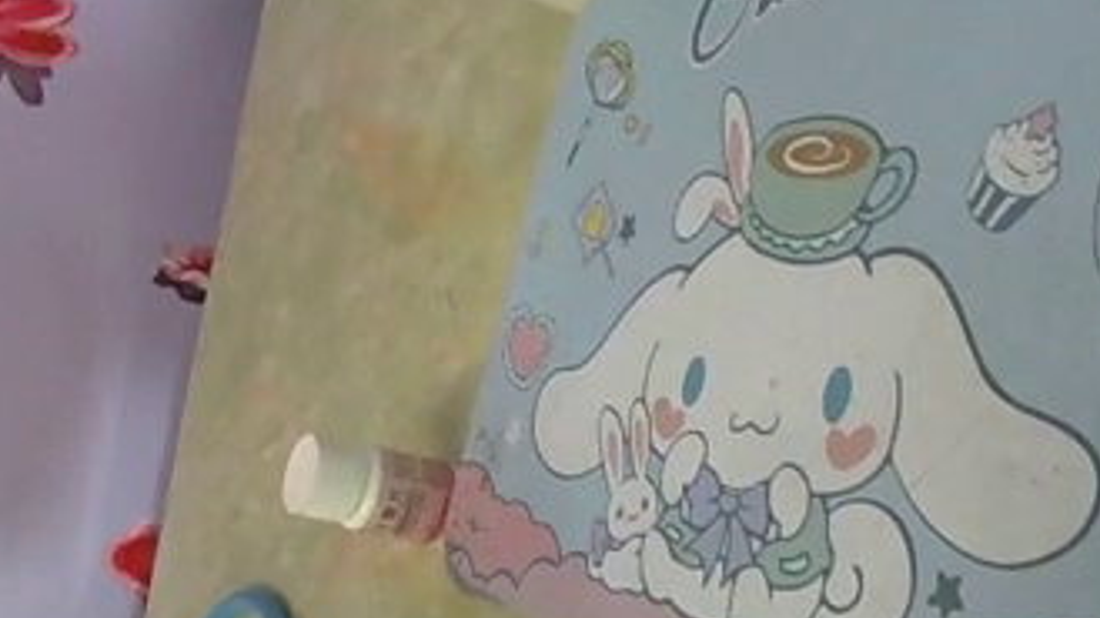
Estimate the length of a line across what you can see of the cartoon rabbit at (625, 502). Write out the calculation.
Physical span ≈ 3.2 cm
Endpoints: (619, 590), (633, 403)
Span in the image = √((633 − 619)² + (590 − 403)²) = 188 px
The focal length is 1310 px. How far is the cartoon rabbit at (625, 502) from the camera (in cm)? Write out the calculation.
Depth = focal length × physical span ÷ span in the image = 1310 × 3.2 ÷ 188 = 22.3 cm
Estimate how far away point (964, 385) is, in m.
0.17
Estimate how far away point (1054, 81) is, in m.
0.16
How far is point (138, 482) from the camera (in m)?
0.76
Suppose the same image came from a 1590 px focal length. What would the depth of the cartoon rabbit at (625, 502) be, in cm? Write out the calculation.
Depth = focal length × physical span ÷ span in the image = 1590 × 3.2 ÷ 188 = 27.1 cm
